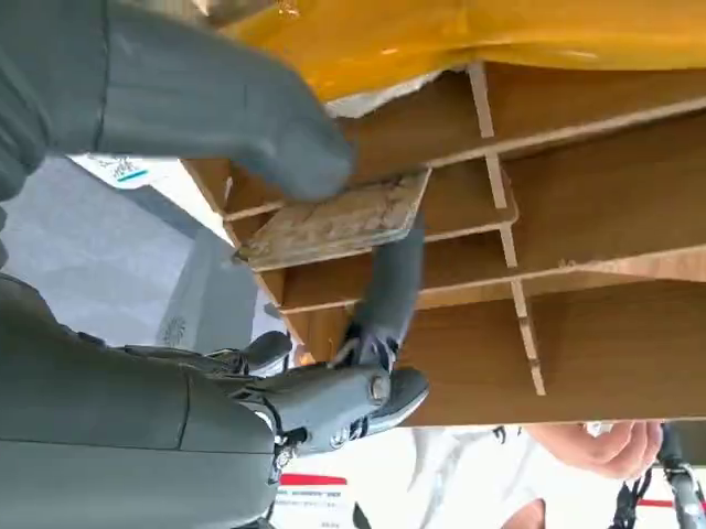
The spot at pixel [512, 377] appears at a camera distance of 23.4cm.
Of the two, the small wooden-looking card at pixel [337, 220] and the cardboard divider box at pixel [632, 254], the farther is the cardboard divider box.
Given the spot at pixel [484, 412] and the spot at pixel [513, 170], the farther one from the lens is the spot at pixel [484, 412].
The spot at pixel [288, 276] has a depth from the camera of 22.0cm.
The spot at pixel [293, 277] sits 21.8cm from the camera.
